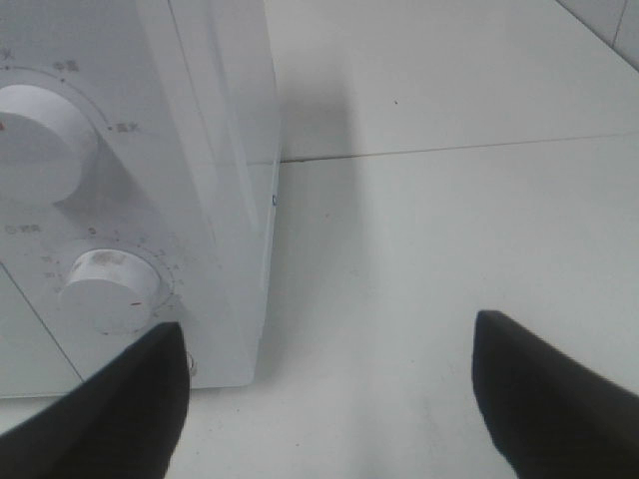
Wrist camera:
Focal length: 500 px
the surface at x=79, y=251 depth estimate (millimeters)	211
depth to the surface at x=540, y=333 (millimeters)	315
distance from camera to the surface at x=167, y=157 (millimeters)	183
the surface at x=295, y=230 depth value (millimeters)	395
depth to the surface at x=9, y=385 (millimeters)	281
